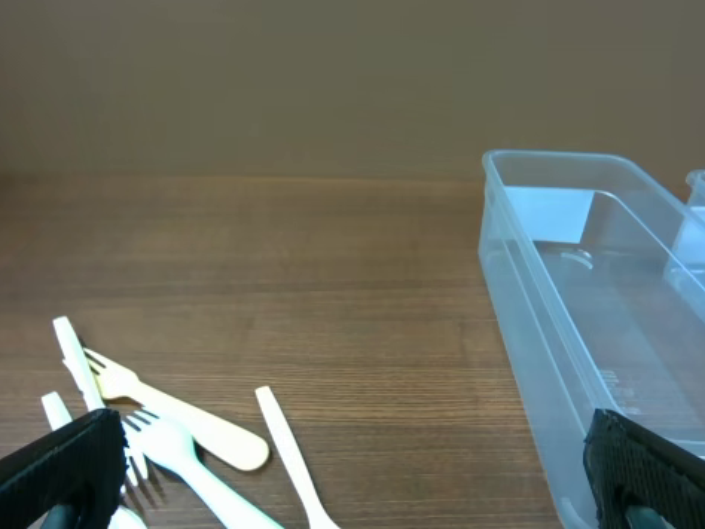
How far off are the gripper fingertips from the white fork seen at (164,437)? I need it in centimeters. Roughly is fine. around 21 cm
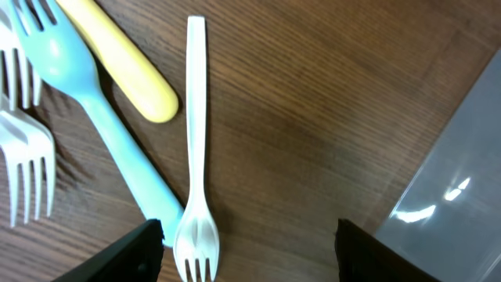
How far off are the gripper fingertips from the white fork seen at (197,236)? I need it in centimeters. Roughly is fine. around 7 cm
